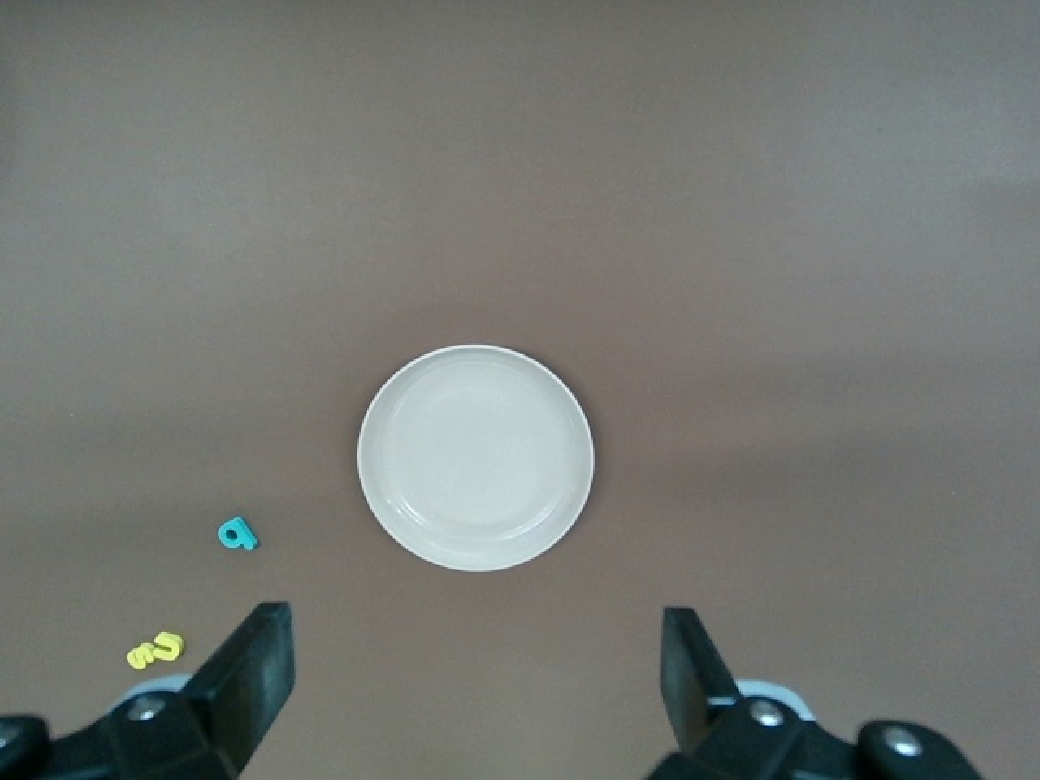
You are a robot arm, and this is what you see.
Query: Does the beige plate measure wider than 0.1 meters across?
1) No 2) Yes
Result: 2)
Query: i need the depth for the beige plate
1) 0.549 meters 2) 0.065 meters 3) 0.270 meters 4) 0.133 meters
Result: 1)
